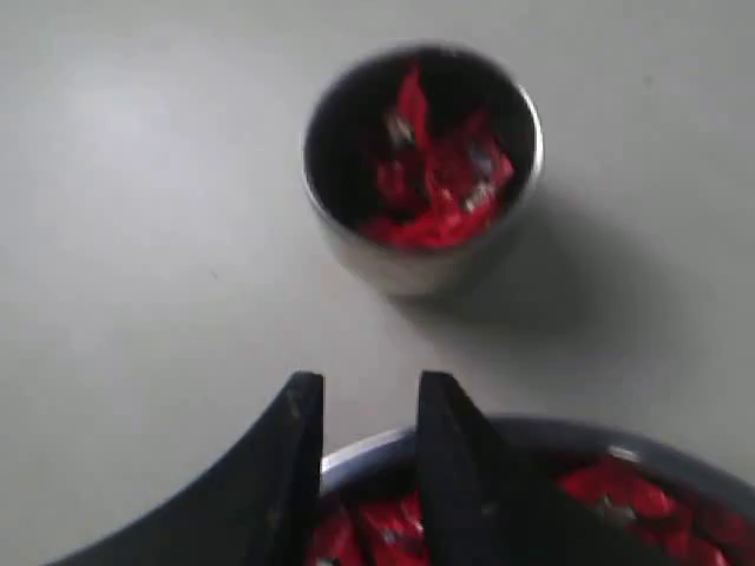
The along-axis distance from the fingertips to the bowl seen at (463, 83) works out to 7.5 cm.
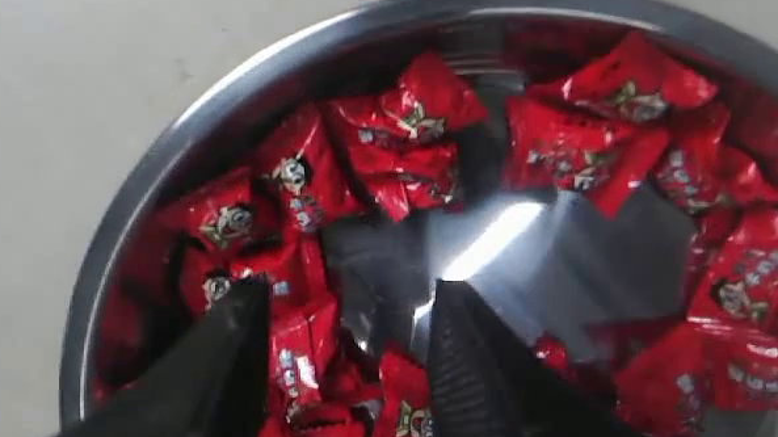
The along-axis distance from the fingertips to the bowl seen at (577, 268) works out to 7.0 cm.
